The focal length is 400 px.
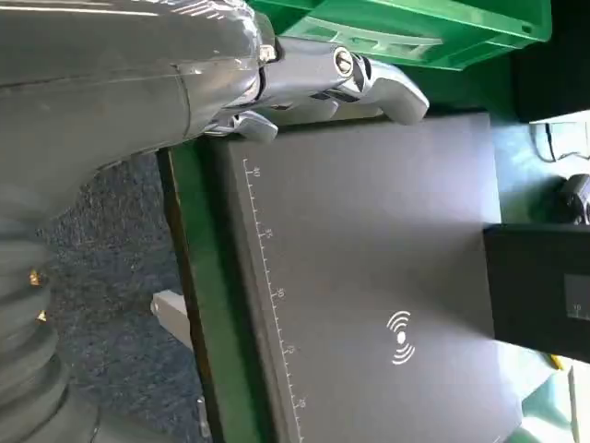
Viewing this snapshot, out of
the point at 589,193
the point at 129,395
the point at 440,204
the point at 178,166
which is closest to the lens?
the point at 178,166

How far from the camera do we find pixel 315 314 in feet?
1.131

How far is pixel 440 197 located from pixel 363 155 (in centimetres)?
12.3

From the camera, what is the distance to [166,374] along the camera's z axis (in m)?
1.018

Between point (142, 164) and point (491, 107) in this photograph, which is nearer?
point (491, 107)

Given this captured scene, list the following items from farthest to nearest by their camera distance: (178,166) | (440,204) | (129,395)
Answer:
(129,395), (440,204), (178,166)

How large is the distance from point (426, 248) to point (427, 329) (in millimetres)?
89

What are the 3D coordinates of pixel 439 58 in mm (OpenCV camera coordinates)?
(173, -195, 458)

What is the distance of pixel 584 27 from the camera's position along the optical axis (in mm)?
487

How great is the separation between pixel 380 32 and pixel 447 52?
11.9cm

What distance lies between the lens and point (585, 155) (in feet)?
2.423

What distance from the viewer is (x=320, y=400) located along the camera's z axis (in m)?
0.344

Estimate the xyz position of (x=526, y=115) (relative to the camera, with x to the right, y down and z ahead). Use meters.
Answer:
(0.360, -0.164, 0.581)

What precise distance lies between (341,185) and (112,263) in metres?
0.778

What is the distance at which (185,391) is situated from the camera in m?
1.042

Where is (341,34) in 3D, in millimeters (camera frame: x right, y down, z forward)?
(44, -172, 361)

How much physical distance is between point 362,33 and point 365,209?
0.166 metres

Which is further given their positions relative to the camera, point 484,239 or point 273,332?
point 484,239

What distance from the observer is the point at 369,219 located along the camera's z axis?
0.380m

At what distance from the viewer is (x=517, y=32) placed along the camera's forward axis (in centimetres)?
37.7

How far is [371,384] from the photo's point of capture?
0.377m

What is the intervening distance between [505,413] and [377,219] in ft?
1.185

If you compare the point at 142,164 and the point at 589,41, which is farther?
the point at 142,164
